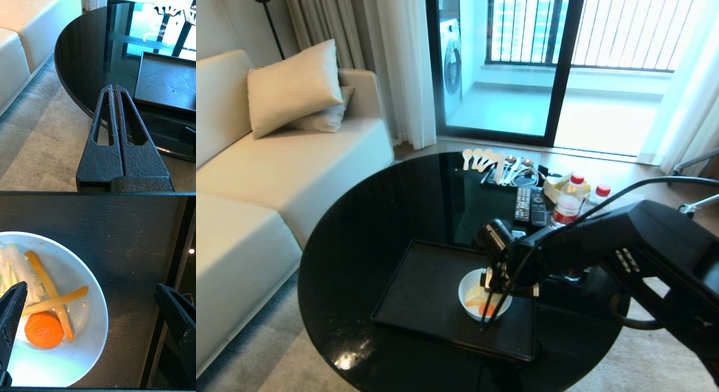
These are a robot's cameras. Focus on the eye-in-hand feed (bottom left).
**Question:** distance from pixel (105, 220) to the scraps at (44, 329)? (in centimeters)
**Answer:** Approximately 11.0 centimeters

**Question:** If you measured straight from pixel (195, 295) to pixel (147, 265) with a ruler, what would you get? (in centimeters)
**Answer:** Approximately 5.3 centimeters

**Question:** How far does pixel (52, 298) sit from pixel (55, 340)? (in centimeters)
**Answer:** Approximately 4.1 centimeters

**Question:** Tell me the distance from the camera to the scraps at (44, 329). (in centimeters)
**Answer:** Approximately 15.7 centimeters

